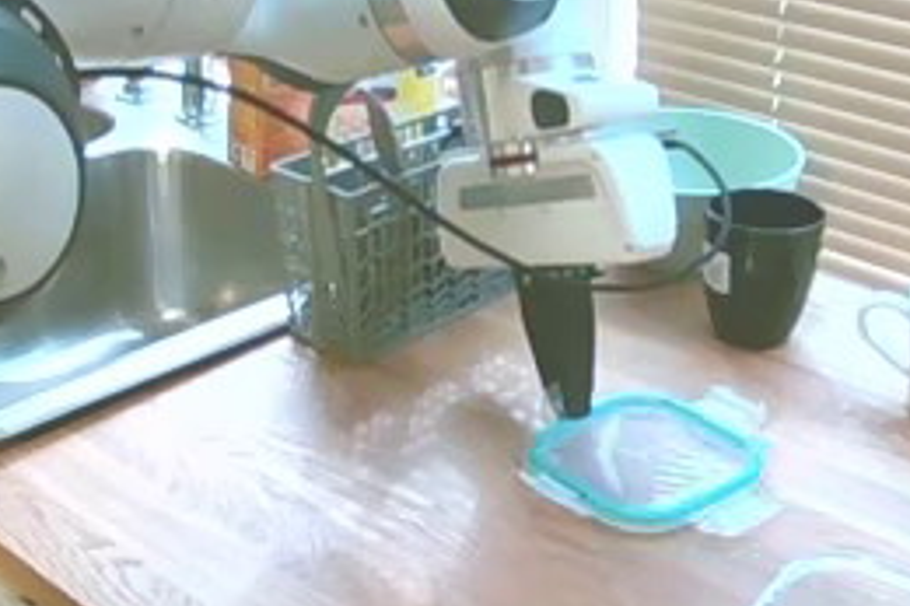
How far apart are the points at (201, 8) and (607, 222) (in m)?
0.309
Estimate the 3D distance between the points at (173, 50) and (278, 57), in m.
0.222
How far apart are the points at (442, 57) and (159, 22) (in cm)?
24.9
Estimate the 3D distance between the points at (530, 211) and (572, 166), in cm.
5.3
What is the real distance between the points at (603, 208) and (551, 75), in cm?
8.8
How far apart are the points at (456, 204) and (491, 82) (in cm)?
11.7
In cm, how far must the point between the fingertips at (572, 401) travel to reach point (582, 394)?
1.1
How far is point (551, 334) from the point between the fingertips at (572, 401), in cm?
4.8
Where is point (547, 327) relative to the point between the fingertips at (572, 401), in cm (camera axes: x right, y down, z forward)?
-1.7, -4.7, -1.3
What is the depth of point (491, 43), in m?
0.756
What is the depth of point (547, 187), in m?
0.838
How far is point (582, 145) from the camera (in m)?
0.786
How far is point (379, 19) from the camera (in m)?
0.748
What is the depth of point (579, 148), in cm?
78.9
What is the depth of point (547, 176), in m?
0.836
